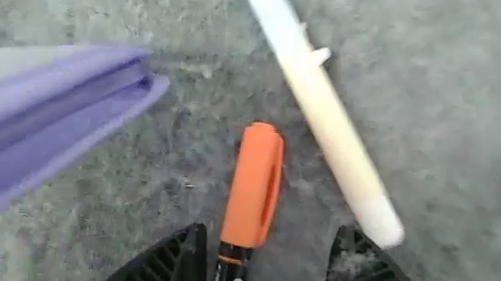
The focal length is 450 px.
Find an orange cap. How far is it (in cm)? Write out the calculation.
Position in the image: (258, 172)
Edges: (242, 246), (269, 124)
Span in the image = √((269 - 242)² + (246 - 124)²) = 125 px
True span ≈ 4.2 cm
Distance = focal length · true span / span in the image = 450 · 4.2 / 125 = 15.1 cm
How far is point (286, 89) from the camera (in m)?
0.163
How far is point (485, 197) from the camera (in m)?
0.146
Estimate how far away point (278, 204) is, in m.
0.156
